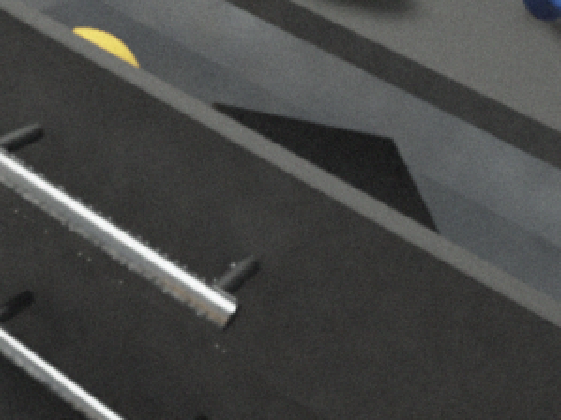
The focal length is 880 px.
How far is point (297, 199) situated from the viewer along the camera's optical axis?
0.30 meters

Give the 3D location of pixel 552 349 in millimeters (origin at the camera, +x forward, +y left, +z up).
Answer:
(282, -83, -42)

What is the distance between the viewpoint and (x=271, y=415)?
1.231ft

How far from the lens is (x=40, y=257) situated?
1.334ft

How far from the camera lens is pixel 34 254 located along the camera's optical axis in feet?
1.34

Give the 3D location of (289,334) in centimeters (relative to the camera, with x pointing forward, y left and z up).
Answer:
(32.8, -0.3, -4.6)

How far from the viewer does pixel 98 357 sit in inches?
16.26

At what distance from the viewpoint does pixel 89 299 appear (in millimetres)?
401

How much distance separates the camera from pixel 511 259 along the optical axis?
0.47 m

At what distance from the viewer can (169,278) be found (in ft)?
0.98

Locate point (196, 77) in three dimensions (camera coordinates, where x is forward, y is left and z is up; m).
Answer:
(0.526, 0.051, 0.080)

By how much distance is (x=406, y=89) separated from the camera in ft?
1.25
